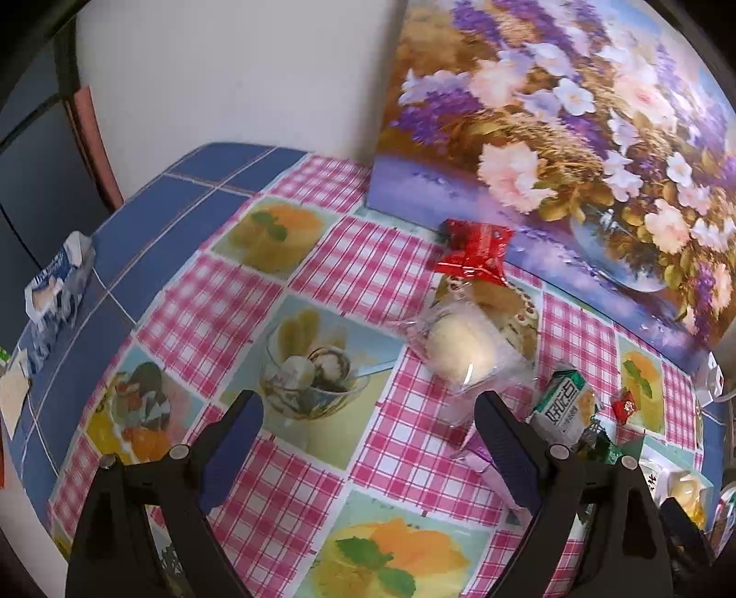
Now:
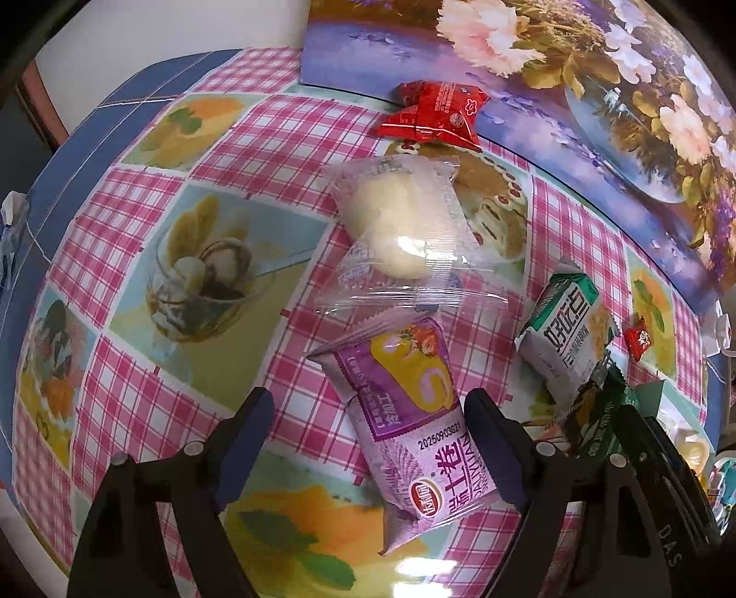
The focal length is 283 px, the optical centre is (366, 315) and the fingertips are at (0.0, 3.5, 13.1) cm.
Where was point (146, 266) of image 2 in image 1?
[257, 356]
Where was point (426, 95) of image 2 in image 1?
[472, 243]
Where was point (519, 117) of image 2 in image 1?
[535, 246]
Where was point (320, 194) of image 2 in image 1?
[397, 318]
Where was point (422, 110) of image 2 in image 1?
[468, 255]
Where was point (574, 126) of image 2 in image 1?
[576, 247]
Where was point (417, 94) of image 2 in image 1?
[465, 241]
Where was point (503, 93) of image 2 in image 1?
[524, 226]
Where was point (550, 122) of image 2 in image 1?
[558, 247]
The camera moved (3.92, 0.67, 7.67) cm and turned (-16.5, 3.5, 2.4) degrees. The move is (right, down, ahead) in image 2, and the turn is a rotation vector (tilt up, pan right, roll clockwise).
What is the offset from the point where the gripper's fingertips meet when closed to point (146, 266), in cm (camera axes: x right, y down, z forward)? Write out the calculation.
Match in image 1: (257, 356)
Lens distortion: too large to triangulate
Depth: about 14.0 cm
Right of the camera: about -14.3 cm
Down from the camera: about -3.2 cm
From the fingertips = (right, down, depth) - fingertips = (-14.3, -3.2, 14.0) - (0.0, 3.5, 13.1) = (-14.3, -6.7, 0.9) cm
Between the fingers? no
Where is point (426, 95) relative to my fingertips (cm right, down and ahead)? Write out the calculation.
Match in image 1: (472, 243)
Lens distortion: too large to triangulate
Depth: about 13.9 cm
Right of the camera: about 3.9 cm
Down from the camera: about -14.2 cm
From the fingertips = (right, down, depth) - fingertips = (3.9, -14.2, 13.9) - (0.0, 3.5, 13.1) = (3.9, -17.7, 0.8) cm
Between the fingers? no
